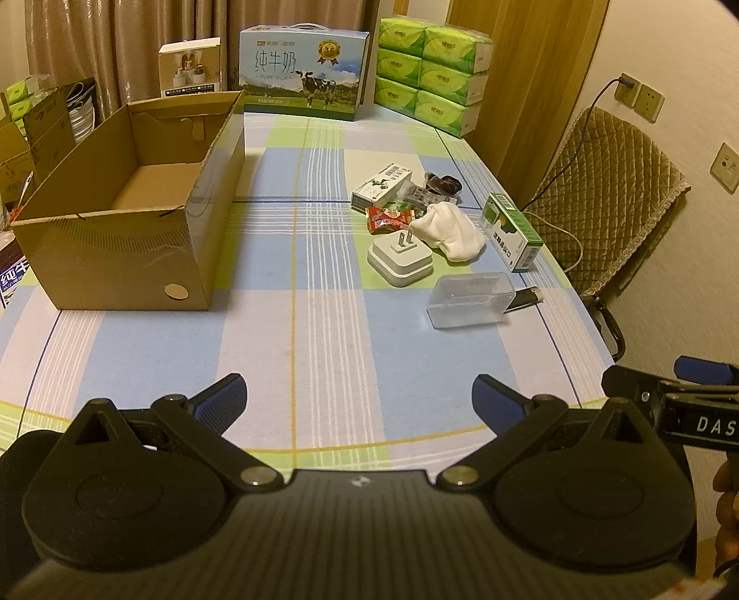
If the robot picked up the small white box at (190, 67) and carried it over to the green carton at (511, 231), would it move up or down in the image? Down.
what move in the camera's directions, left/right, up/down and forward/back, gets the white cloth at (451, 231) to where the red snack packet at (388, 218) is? Left: 0.078 m, then up: 0.021 m, then forward: 0.028 m.
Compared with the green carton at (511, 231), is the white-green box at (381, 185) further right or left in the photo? Left.
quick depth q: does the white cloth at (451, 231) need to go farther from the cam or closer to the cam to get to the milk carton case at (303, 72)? Farther.
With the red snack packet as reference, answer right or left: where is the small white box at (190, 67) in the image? Left.
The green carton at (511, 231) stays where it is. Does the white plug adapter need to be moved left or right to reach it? Right.
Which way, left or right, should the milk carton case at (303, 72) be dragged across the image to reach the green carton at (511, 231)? Right.
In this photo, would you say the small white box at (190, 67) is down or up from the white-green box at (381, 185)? Up.
